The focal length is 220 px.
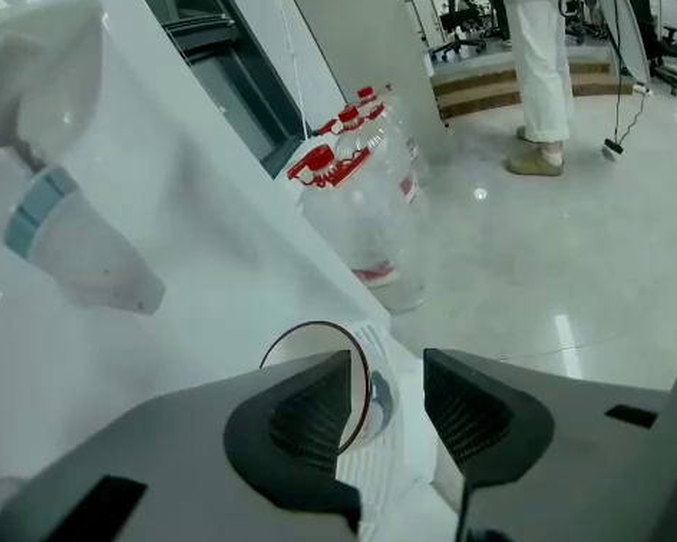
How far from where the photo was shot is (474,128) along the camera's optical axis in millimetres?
1125

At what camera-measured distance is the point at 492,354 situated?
1.611ft

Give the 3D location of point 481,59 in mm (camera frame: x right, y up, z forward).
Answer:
(1340, 2166, 1286)

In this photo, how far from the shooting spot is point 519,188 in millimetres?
697

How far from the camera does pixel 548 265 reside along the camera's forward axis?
1.631 ft

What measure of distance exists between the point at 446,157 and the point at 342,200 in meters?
1.00

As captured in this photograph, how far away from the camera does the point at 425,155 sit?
106.1 cm

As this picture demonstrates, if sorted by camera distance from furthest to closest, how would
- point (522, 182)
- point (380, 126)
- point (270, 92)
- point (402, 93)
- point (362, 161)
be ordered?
point (270, 92)
point (402, 93)
point (522, 182)
point (380, 126)
point (362, 161)

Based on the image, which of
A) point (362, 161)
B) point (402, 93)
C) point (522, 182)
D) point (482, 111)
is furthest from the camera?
point (482, 111)

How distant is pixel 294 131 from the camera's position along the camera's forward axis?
1.16 meters

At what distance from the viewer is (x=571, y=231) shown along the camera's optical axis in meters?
0.48

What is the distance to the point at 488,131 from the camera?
1029 mm

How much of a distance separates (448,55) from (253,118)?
2.54 meters

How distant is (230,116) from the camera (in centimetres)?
114.3

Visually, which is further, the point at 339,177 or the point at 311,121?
the point at 311,121

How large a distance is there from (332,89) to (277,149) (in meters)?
0.46

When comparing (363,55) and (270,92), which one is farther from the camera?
(270,92)

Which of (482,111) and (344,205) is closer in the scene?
(344,205)

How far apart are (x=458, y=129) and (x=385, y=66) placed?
31.63 inches

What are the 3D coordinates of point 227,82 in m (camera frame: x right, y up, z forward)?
(-0.693, 1.029, 0.950)

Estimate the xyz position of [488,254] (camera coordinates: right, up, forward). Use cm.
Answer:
(52.3, 5.0, 64.6)

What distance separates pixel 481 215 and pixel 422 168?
441 mm

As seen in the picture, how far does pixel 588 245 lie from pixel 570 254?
0.09m
